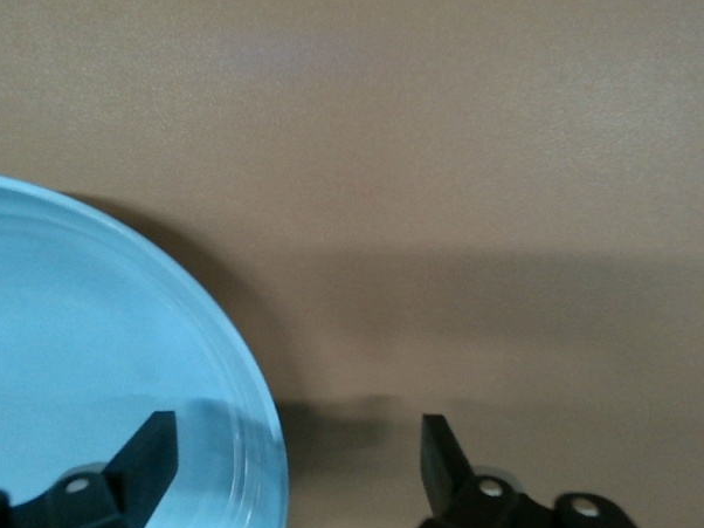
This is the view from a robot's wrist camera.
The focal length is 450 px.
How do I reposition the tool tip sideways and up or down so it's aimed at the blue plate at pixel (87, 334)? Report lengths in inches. The move is 2.9 in left and 1.4 in up.
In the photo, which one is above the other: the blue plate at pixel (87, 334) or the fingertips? In the photo, the blue plate at pixel (87, 334) is above the fingertips.
